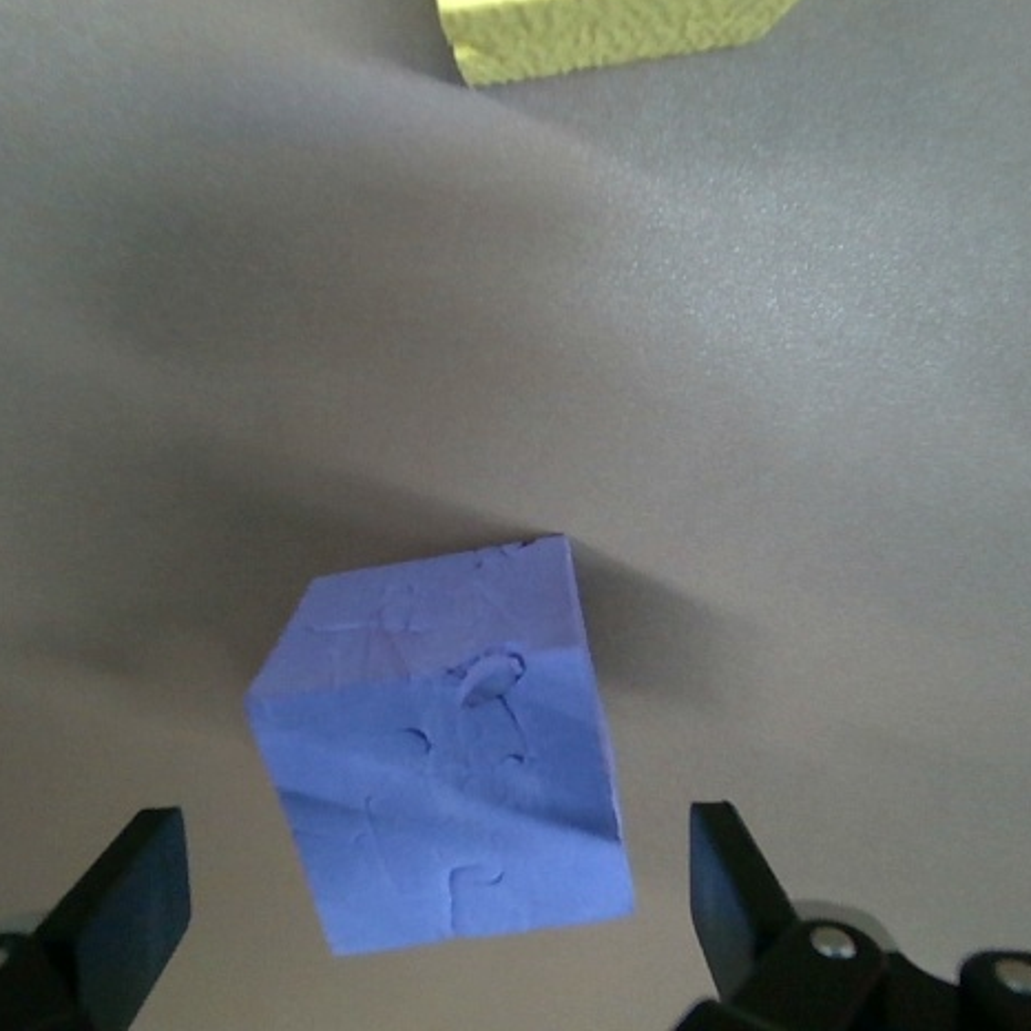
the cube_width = 6.1 centimetres
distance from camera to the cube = 15.3 centimetres
